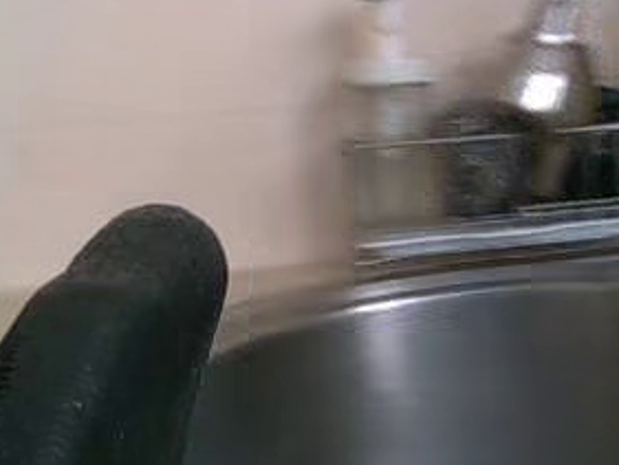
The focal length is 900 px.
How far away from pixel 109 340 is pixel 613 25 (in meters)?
0.61

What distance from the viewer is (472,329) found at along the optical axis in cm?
54.6

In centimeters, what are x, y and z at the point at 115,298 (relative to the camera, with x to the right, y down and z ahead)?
(-1.6, 0.5, 7.7)

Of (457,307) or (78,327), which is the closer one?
(78,327)

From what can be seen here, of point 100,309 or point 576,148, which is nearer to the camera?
point 100,309

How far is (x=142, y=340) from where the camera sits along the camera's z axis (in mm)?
76

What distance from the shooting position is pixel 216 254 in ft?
0.35

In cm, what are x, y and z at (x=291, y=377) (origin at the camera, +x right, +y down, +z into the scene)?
(-0.9, 8.0, 50.7)

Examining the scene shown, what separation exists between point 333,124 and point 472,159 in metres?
0.11

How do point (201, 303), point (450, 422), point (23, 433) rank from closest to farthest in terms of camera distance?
point (23, 433) < point (201, 303) < point (450, 422)

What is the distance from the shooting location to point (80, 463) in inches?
2.51

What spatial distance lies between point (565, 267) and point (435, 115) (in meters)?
0.13

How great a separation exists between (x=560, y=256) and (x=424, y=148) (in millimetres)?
113

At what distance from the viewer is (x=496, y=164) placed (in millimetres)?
575

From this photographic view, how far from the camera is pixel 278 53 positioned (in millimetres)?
624

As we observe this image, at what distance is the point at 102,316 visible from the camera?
74 mm

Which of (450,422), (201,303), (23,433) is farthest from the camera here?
(450,422)

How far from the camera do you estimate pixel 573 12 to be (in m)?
0.40

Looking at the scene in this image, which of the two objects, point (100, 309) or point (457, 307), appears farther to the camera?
point (457, 307)

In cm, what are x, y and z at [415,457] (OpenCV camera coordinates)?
(6.3, 13.2, 53.8)

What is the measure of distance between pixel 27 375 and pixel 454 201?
1.759ft

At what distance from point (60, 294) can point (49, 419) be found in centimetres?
1.6

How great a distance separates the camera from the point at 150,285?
0.274 feet
